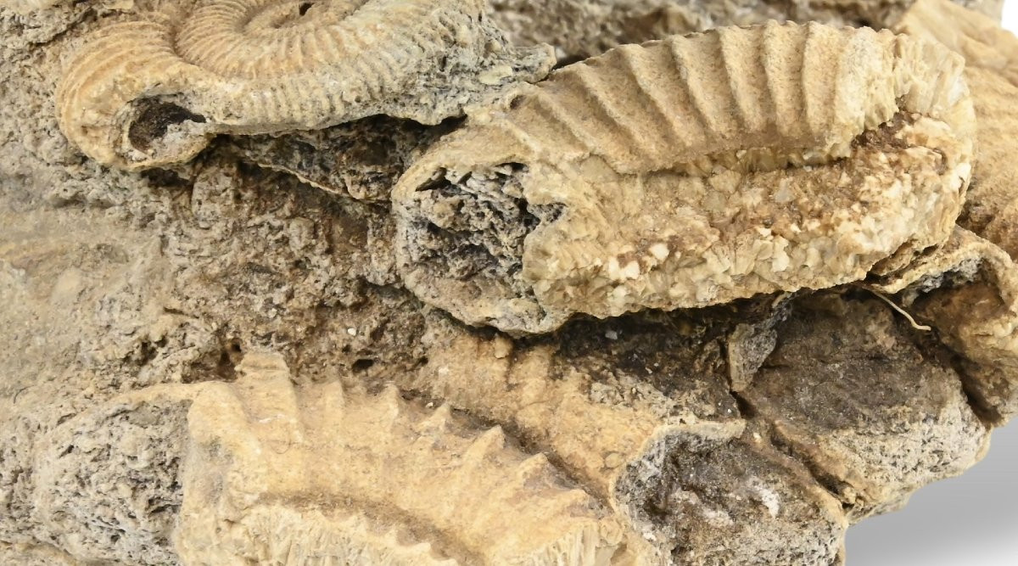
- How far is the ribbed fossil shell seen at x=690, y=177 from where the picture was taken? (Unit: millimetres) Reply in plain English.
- The ribbed fossil shell seen at x=690, y=177 has a depth from the camera of 157 mm.
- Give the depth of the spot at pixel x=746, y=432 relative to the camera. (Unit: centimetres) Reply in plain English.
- The spot at pixel x=746, y=432 is at a depth of 17.2 cm.
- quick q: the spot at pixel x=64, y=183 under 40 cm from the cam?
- yes
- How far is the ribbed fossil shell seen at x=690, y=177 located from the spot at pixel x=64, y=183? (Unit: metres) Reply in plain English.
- The straight-line distance between the ribbed fossil shell seen at x=690, y=177 and the spot at pixel x=64, y=183 is 0.076 m.
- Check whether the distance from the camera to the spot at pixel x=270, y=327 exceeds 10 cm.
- yes
